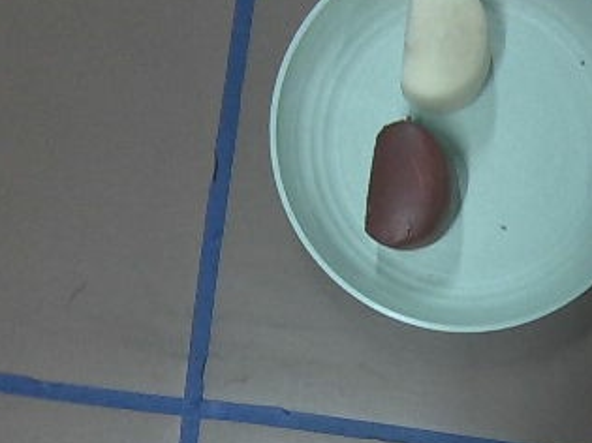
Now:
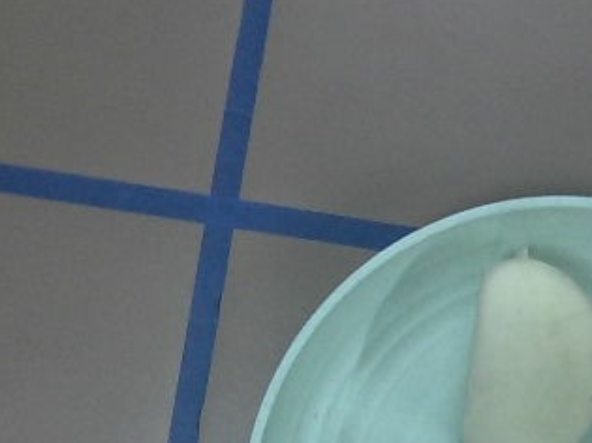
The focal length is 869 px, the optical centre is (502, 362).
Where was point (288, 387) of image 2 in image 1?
[296, 60]
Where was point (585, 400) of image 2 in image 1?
[476, 60]
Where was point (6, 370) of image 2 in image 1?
[116, 63]
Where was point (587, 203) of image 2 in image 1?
out of view
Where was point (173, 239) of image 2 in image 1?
out of view
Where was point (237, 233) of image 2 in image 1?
out of view
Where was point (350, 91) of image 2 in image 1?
out of view
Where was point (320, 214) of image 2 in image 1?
out of view
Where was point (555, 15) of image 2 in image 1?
out of view
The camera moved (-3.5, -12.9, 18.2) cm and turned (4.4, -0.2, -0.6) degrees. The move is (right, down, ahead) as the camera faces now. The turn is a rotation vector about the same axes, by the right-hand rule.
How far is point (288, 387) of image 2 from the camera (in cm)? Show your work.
Match in image 1: (296, 60)
Lens distortion: small
Corrected for the turn = (296, 60) rotated by (-4.4, 0.2, 0.6) degrees = (307, 131)
Disparity in y = 131 - 387 = -256 px
Pixels from centre = 131 - 362 = -231 px
Depth = (focal length · move down - pixels from centre · move ahead) / disparity = (869 · (-12.9) - (-231) · 18.2) / (-256) = (-11210.1 - (-4204.2)) / (-256) = -7005.9 / (-256) = 27.4 cm
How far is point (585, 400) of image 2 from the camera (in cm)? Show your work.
Match in image 1: (476, 60)
Lens distortion: small
Corrected for the turn = (476, 60) rotated by (-4.4, 0.2, 0.6) degrees = (482, 133)
Disparity in y = 133 - 400 = -267 px
Pixels from centre = 133 - 362 = -229 px
Depth = (focal length · move down - pixels from centre · move ahead) / disparity = (869 · (-12.9) - (-229) · 18.2) / (-267) = (-11210.1 - (-4167.8)) / (-267) = -7042.3 / (-267) = 26.4 cm
